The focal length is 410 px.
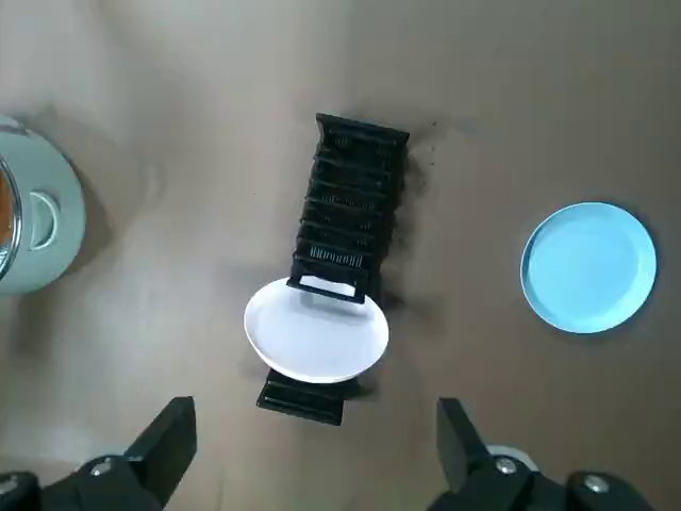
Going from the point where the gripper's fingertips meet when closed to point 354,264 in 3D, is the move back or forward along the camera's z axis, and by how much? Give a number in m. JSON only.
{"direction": "forward", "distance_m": 0.412}

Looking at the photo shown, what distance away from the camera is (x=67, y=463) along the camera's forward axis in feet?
2.222

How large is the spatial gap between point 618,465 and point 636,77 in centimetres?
56.7

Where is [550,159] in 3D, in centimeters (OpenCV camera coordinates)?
(29.4, -13.8, 57.6)

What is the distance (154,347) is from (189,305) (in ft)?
0.302

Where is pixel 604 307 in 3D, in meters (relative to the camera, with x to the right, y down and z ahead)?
(0.380, 0.072, 0.591)

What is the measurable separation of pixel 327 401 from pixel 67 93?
590 millimetres

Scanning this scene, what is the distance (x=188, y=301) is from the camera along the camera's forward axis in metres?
0.633

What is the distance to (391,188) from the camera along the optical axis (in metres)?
0.583

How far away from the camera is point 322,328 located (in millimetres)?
554

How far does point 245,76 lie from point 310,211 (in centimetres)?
22.0

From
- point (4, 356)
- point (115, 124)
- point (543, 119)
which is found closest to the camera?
point (543, 119)

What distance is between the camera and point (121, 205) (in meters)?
0.622

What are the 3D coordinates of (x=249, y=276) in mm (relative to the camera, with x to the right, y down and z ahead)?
(-139, 29, 623)

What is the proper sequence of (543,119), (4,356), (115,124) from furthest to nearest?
(4,356)
(115,124)
(543,119)

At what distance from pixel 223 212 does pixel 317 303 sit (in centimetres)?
19.6

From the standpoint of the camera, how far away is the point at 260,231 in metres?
0.614

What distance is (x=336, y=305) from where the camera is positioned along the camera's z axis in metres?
0.584

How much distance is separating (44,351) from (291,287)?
42.9 cm

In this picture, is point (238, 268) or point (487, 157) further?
point (238, 268)

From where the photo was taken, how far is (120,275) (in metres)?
0.635

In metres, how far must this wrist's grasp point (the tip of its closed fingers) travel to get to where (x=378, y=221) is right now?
0.427

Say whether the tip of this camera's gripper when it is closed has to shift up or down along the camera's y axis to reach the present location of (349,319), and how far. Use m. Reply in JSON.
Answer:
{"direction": "down", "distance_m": 0.032}

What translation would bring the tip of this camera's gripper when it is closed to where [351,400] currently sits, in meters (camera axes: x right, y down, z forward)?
(0.024, 0.167, 0.481)

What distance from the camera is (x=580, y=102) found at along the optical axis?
0.565 m

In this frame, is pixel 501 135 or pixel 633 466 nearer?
pixel 501 135
